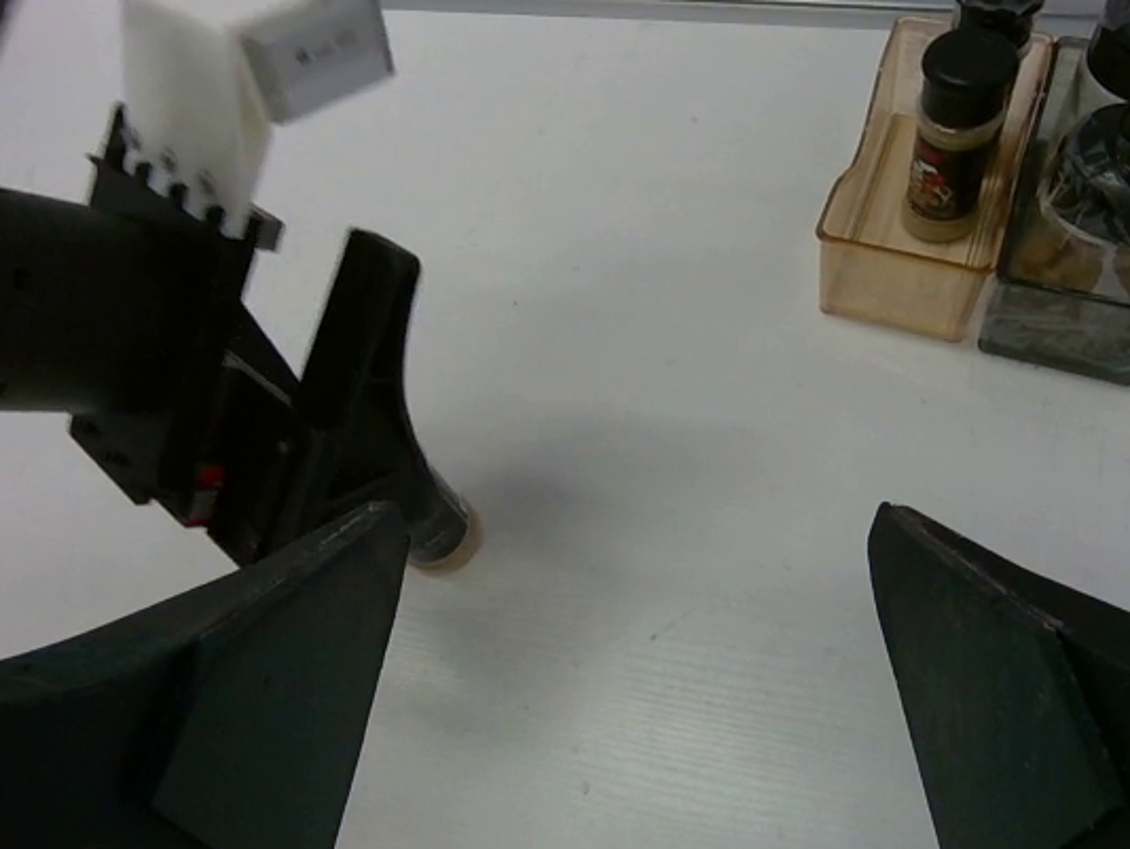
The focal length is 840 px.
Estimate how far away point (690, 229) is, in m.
0.477
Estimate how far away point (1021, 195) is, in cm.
36.6
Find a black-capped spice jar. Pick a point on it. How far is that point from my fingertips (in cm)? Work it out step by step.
Where the fingertips would meet: pixel (631, 520), depth ≈ 14.9 cm
Black-capped spice jar: pixel (970, 66), depth ≈ 36.1 cm
Ahead = object depth − fingertip depth = 36.1 − 14.9 = 21.2 cm
Right of the fingertips ≈ 14.8 cm
Down from the fingertips ≈ -16.8 cm
Straight-line distance = √(ahead² + right² + down²) = √(21.2² + 14.8² + (-16.8)²) = 30.8 cm
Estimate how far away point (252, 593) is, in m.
0.099
